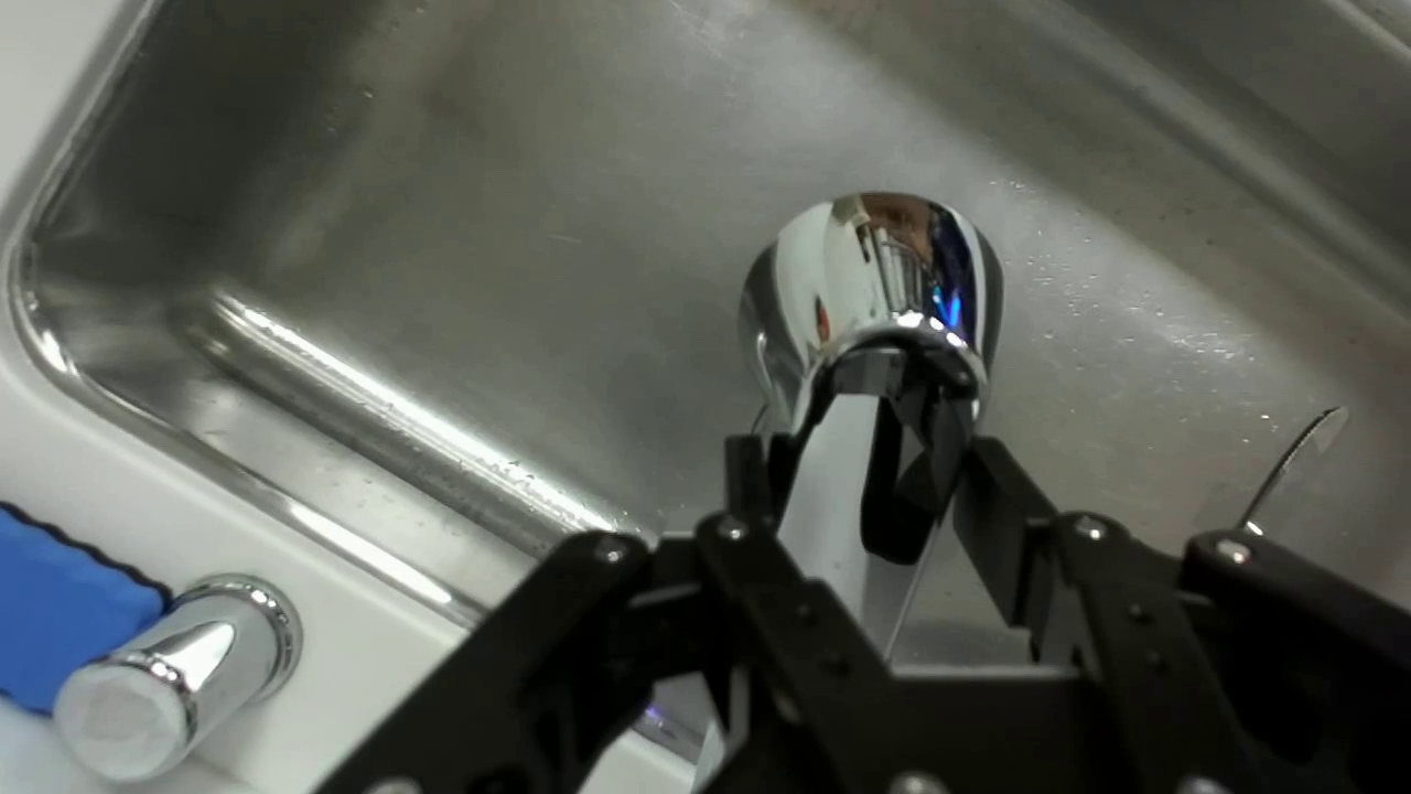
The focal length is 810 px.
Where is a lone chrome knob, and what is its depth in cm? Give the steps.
Pixel: (176, 677)
Opposite edges: (145, 630), (215, 727)
Apparent size = sqrt((215 - 145)**2 + (727 - 630)**2) = 120 px
Physical size ~ 4.1 cm
Distance = focal length * physical size / apparent size = 810 * 4.1 / 120 = 27.7 cm
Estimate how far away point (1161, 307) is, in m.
0.482
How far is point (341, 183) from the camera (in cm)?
45.3
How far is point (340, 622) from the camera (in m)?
0.326
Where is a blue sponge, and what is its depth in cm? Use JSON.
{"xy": [66, 608], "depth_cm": 30.0}
